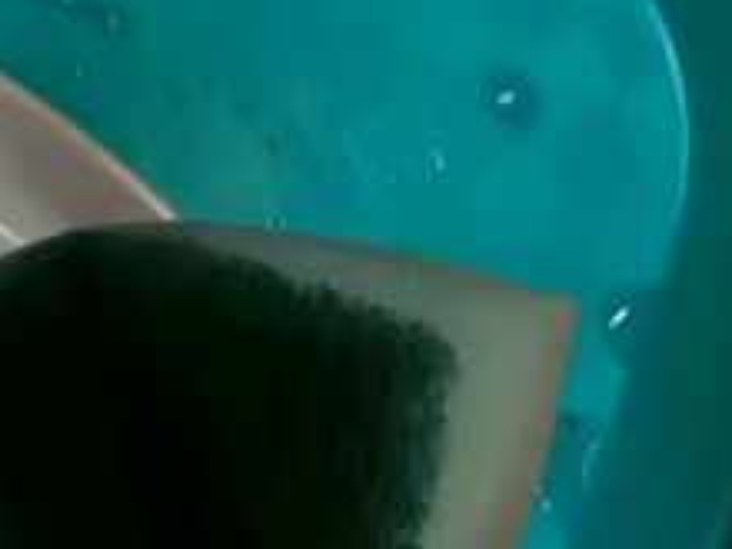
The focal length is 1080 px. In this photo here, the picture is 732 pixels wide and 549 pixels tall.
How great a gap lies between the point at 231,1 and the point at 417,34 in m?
0.025

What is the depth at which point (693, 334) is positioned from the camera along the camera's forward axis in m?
0.155

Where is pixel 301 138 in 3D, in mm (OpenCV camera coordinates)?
(-9, -18, 142)

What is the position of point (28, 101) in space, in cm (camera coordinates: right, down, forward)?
(-3.9, -2.0, 12.1)

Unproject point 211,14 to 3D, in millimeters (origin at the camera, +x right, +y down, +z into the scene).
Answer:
(-20, -33, 138)

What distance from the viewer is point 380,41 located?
14.5cm

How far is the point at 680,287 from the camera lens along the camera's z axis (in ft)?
0.517

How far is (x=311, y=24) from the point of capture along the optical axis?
14.2 cm

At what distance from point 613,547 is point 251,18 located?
8.6 centimetres

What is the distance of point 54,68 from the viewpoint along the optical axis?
13.1 cm

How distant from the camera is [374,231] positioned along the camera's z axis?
14.5 cm

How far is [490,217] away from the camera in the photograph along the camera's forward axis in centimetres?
15.1

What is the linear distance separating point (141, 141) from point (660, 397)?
0.079 meters

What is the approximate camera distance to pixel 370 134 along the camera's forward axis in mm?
145

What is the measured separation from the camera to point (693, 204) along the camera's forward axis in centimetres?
15.9
